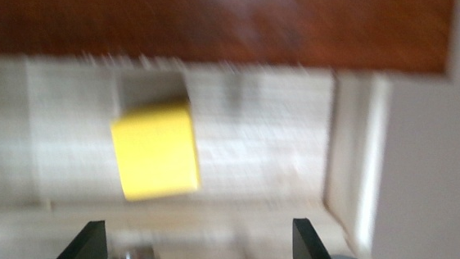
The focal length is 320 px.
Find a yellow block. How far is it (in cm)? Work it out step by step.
Pixel: (154, 138)
Edge pixels: (116, 156), (194, 145)
Apparent size = √((194 − 116)² + (156 − 145)²) = 79 px
True size ≈ 5.2 cm
Depth = focal length × true size / apparent size = 320 × 5.2 / 79 = 21.1 cm
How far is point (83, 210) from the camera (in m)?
0.25
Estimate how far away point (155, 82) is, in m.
0.24
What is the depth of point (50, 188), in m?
0.25
